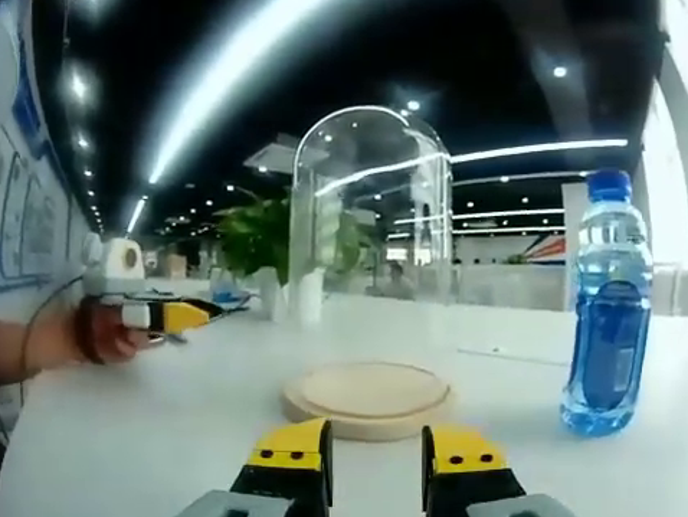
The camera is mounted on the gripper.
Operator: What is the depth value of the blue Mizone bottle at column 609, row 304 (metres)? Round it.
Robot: 0.15 m.
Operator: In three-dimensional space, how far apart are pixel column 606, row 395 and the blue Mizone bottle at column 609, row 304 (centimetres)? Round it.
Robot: 7 cm.
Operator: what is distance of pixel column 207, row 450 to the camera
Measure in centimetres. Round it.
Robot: 17 cm.
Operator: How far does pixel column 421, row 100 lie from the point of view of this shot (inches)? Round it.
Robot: 116 in.
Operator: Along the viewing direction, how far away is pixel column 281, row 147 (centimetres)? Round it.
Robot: 402 cm.
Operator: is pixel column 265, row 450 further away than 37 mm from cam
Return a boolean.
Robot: True
